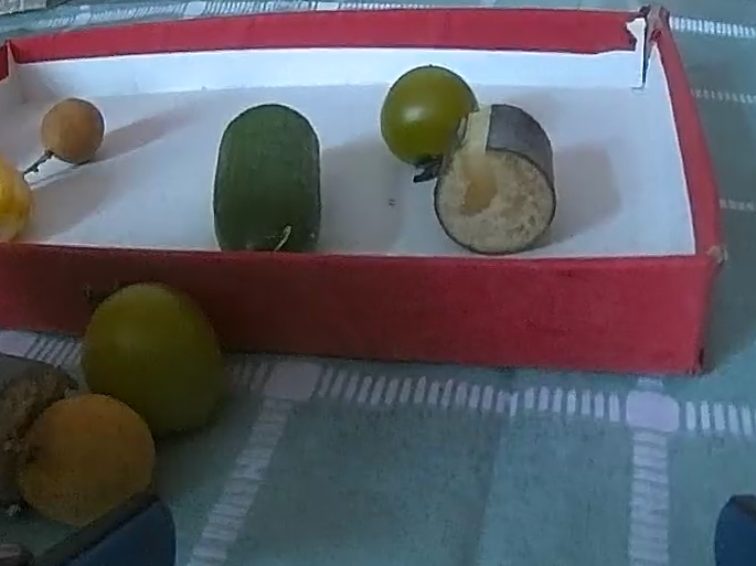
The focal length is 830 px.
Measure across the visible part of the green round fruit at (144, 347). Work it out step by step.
True span ≈ 3.7 cm
Edges: (94, 311), (222, 404)
Span in the image = √((222 - 94)² + (404 - 311)²) = 158 px
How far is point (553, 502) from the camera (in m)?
0.17
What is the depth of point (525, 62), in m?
0.34
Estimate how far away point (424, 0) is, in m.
0.49
